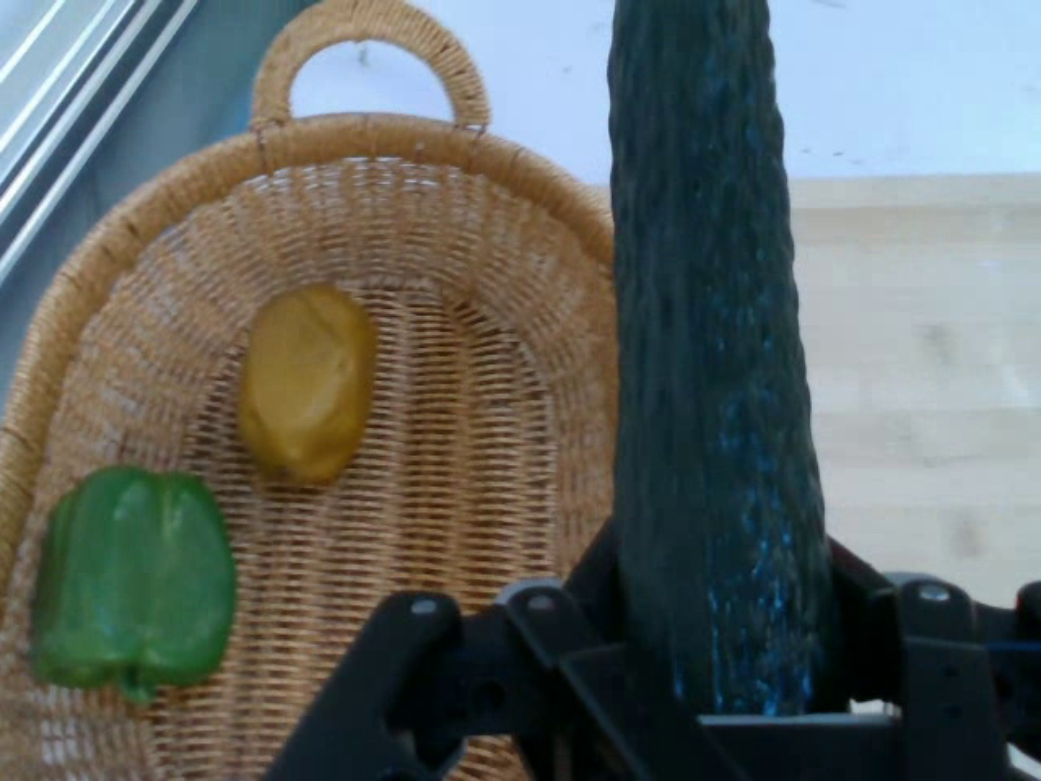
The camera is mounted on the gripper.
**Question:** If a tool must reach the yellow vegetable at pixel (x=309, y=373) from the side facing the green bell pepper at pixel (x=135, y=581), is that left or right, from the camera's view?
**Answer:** Left.

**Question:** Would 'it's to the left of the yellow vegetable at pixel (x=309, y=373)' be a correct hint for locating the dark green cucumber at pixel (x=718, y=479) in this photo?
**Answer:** No.

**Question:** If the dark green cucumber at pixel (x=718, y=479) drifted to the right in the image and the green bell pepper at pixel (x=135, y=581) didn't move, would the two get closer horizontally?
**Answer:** No.

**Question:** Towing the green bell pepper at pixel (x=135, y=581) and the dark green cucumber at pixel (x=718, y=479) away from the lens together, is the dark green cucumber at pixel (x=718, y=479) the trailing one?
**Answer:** Yes.

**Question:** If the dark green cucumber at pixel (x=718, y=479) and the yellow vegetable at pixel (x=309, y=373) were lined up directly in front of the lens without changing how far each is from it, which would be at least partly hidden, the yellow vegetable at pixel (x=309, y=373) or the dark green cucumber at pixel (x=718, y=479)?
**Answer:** The yellow vegetable.

